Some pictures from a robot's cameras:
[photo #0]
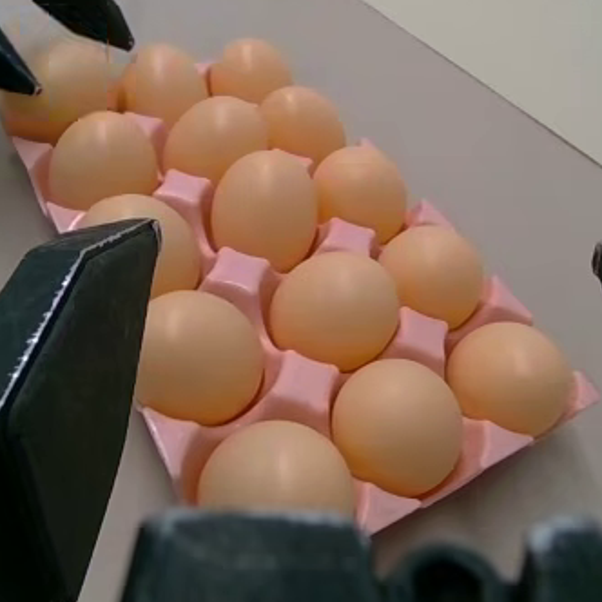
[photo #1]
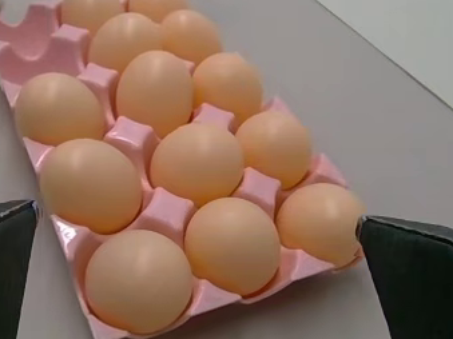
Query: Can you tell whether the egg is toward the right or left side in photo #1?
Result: left
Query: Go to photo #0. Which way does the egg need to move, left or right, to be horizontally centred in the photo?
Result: left
